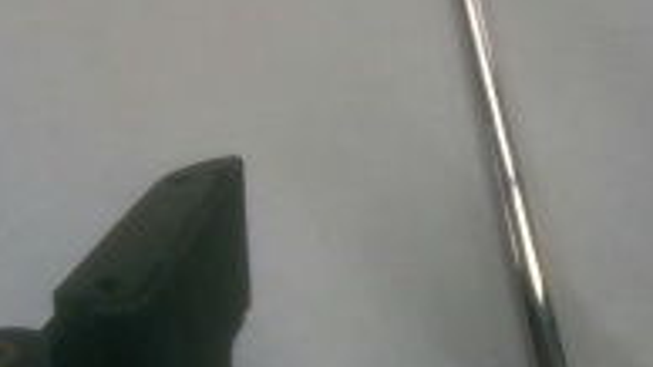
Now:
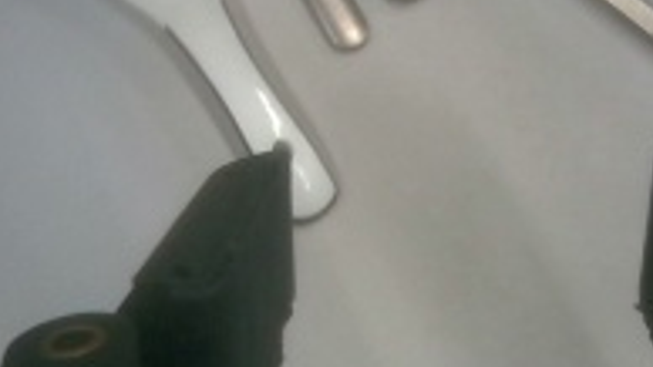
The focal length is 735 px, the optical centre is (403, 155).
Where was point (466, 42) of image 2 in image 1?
out of view
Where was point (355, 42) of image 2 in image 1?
out of view
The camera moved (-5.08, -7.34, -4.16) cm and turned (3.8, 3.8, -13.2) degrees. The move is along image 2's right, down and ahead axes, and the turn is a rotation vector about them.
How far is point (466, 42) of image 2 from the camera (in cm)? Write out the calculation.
Same point in image 1: out of view, so can't triangulate
Depth ≈ 23.2 cm
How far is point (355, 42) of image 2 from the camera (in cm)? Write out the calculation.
Same point in image 1: out of view, so can't triangulate
Depth ≈ 22.7 cm
